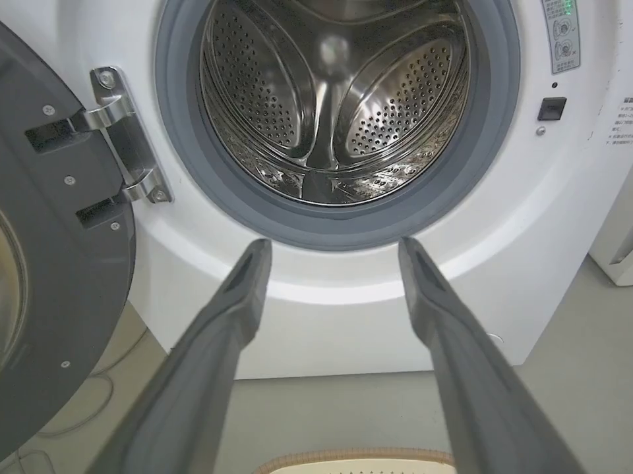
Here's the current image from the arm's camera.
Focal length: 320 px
Q: How far is point (554, 38) from where the picture was taken?
A: About 9.9 in
Q: So which is further, point (291, 240) or point (16, 70)?
A: Point (291, 240)
Q: Quick one: depth of point (302, 403)?
A: About 23.0 in
